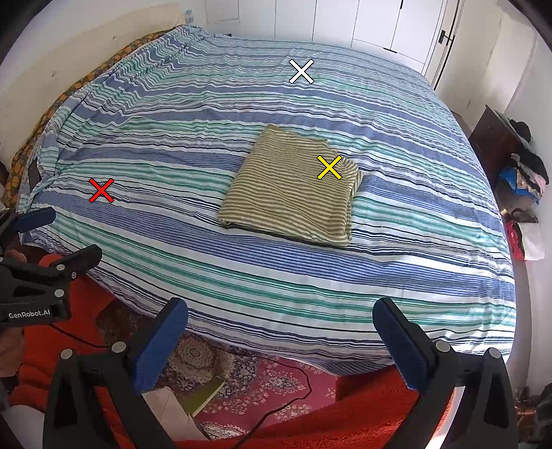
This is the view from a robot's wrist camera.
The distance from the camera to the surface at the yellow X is 46 cm.
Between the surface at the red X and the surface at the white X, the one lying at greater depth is the surface at the white X.
